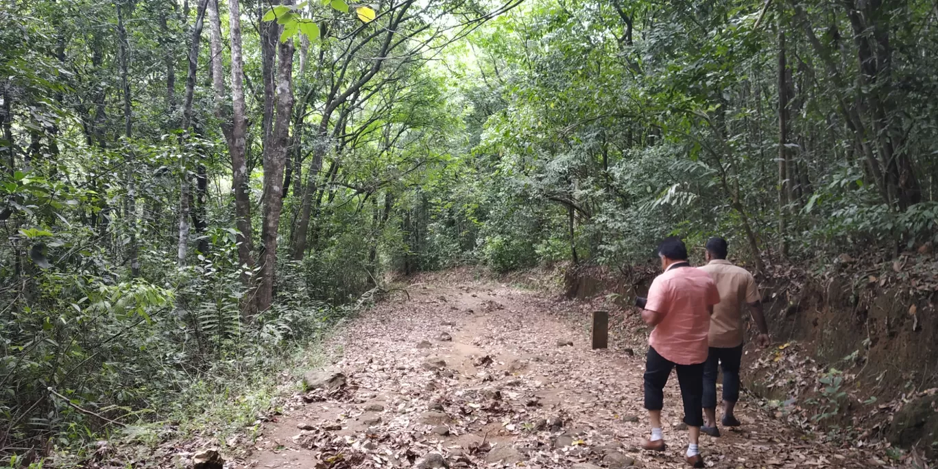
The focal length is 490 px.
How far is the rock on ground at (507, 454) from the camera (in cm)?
419.5
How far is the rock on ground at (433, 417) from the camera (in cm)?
512.9
